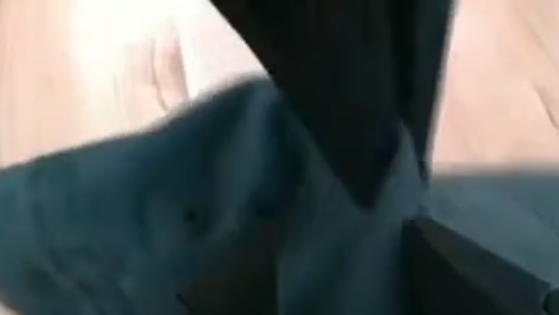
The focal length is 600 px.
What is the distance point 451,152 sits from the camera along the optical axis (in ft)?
0.951

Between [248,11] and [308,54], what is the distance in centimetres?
1.4

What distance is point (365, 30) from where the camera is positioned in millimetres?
112

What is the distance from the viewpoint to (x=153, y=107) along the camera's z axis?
278 millimetres

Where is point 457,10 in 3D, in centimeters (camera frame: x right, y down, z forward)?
(10.4, -8.6, 34.2)

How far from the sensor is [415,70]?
12.0cm

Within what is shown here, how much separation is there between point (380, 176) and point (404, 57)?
0.083 feet

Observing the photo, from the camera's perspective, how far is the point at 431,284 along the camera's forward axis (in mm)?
89

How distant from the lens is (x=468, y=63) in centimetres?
32.2

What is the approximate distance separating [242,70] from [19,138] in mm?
108

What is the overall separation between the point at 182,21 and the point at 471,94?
157mm

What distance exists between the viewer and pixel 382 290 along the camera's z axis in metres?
0.112

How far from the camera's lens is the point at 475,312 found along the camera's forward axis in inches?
2.95

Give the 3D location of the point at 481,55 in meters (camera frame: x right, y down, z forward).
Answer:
(0.112, -0.057, 0.327)

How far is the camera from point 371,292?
0.112 meters

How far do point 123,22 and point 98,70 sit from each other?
3.2 cm

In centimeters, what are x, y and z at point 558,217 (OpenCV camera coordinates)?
(6.7, 1.4, 14.1)
